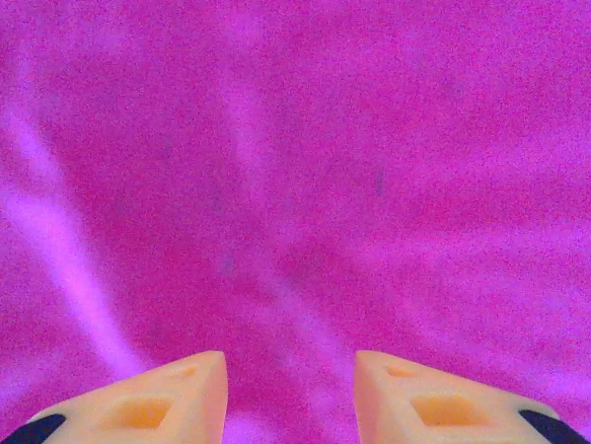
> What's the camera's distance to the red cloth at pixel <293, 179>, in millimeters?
approximately 115 mm
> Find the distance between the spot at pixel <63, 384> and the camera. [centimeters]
approximately 12.5 cm
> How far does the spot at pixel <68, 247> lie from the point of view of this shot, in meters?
approximately 0.110 m
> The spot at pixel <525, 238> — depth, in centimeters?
approximately 13.6 cm
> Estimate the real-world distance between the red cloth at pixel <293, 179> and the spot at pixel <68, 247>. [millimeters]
approximately 66 mm
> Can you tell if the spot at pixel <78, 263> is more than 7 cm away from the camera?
yes
